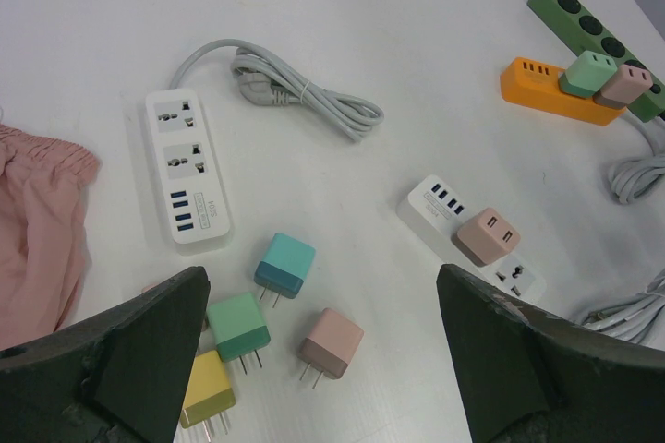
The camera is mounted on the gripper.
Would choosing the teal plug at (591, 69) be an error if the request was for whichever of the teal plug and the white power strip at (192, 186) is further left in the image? yes
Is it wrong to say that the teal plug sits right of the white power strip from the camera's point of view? no
